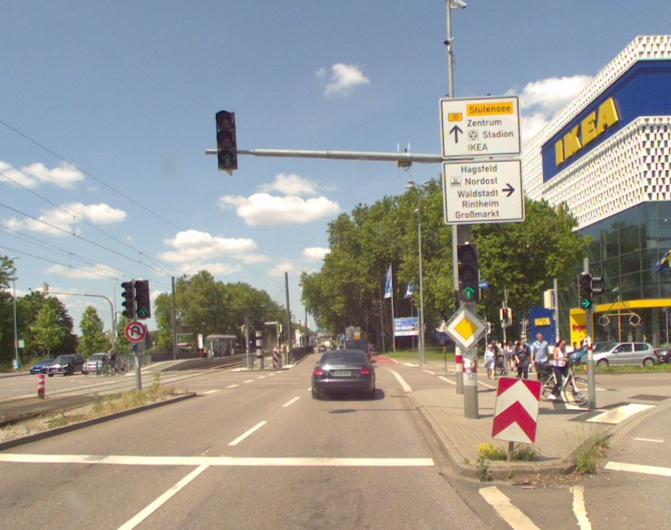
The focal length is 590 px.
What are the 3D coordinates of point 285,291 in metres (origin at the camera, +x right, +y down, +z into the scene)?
(-5.12, 2.87, 60.55)

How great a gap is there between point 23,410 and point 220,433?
349 inches

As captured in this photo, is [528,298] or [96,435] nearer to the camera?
[96,435]

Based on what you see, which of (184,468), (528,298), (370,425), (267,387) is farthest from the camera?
(528,298)

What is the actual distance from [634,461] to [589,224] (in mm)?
72776

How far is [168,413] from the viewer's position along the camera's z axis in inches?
528

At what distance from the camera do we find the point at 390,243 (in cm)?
7348

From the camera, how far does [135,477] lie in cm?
680

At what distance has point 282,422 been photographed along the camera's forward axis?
11703mm

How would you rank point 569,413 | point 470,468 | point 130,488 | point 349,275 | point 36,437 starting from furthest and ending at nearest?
point 349,275, point 569,413, point 36,437, point 470,468, point 130,488

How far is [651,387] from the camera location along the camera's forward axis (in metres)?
18.4

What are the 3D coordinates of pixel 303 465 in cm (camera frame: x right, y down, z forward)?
(-41, 252, 721)

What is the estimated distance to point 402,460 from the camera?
756 cm

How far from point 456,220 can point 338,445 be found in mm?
5101

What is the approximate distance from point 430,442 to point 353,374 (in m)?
6.70

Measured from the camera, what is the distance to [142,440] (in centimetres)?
943

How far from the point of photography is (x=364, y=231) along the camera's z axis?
76.1m

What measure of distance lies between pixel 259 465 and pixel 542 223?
157 ft

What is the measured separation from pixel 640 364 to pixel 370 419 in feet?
72.0

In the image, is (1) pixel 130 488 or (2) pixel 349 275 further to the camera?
(2) pixel 349 275

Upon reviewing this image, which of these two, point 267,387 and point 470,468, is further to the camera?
point 267,387

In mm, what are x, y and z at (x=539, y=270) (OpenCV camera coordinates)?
(18248, 638, 52726)

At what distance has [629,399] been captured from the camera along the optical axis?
15621mm
